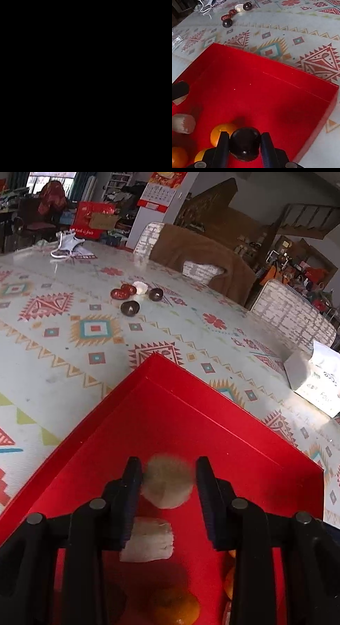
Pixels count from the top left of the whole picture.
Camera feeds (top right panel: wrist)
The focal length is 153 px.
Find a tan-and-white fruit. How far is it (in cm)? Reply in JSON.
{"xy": [183, 123], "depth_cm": 19.7}
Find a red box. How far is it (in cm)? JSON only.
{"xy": [295, 97], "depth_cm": 17.8}
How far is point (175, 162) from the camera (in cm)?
16.6
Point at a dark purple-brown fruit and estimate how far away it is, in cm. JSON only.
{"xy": [245, 144], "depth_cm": 10.4}
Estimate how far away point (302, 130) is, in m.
0.15
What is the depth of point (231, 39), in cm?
32.4
